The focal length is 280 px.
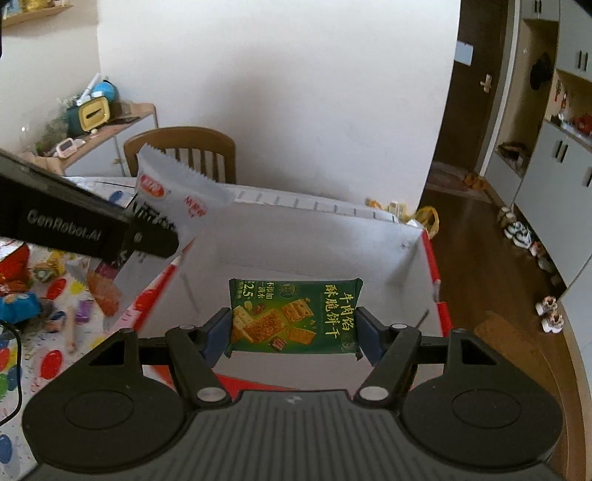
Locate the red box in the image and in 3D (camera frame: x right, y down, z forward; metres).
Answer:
(429, 259), at (0.151, 0.014, 0.281)

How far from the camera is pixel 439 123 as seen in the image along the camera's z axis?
93.4 cm

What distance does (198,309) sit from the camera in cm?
32.9

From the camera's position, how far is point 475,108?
202.3 centimetres

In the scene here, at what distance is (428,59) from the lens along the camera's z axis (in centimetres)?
77.2

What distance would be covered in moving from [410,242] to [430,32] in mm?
940

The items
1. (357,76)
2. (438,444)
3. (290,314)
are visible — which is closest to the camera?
(438,444)

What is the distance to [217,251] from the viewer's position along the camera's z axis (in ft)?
1.266

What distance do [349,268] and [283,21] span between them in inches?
38.13

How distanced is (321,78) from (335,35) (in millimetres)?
190

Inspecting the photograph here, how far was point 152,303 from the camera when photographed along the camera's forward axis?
0.225 m

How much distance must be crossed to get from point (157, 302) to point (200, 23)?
3.751 ft

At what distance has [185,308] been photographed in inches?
11.42

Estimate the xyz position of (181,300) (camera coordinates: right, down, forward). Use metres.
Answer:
(-0.122, 0.059, 0.281)

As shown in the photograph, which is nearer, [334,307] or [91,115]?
[334,307]

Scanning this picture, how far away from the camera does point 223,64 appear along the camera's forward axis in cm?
92.5

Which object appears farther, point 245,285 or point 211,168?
point 211,168

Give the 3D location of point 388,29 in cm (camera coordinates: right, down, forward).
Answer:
(34.8, -79.6, 73.2)

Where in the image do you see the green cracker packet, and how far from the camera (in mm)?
(292, 318), 139 mm
